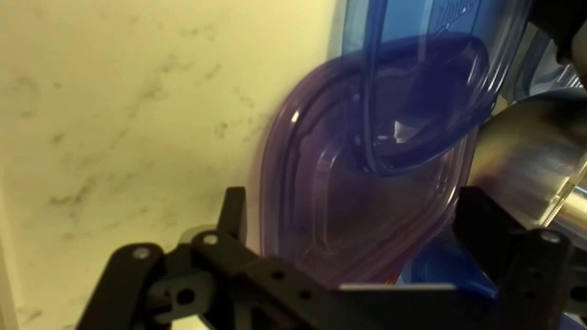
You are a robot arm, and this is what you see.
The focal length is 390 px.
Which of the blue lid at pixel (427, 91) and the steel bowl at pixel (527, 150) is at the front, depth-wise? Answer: the blue lid
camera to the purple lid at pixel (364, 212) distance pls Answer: 0.243 metres
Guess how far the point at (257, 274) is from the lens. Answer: 0.091 metres
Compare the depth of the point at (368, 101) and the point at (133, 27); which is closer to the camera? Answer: the point at (133, 27)
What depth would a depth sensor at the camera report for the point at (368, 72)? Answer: 0.182 metres
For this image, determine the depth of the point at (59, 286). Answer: 0.126 metres
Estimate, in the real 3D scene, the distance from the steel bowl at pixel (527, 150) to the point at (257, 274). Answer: 0.306 metres
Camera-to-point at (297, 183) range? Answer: 0.182 metres
